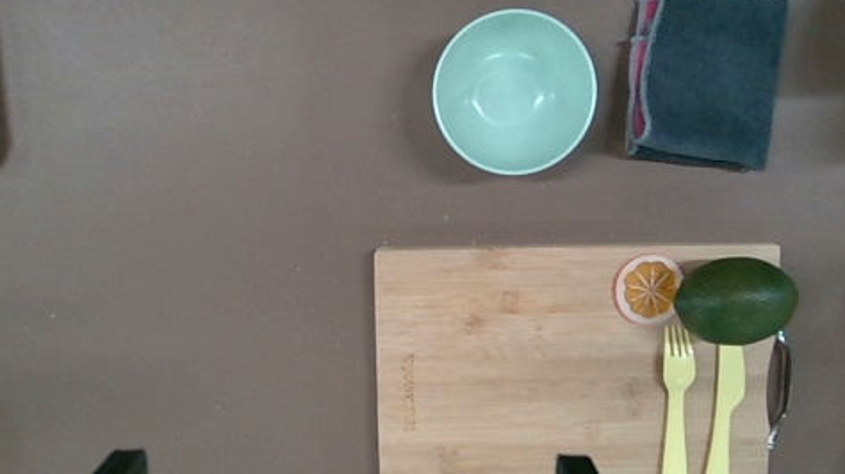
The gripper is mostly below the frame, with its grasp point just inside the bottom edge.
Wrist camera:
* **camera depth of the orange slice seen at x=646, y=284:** 0.556 metres
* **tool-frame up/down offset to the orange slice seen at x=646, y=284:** Down: 0.037 metres
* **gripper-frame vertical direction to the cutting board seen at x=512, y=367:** Down
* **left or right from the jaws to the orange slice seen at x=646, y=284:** Right
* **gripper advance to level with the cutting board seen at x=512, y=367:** 0.399 metres
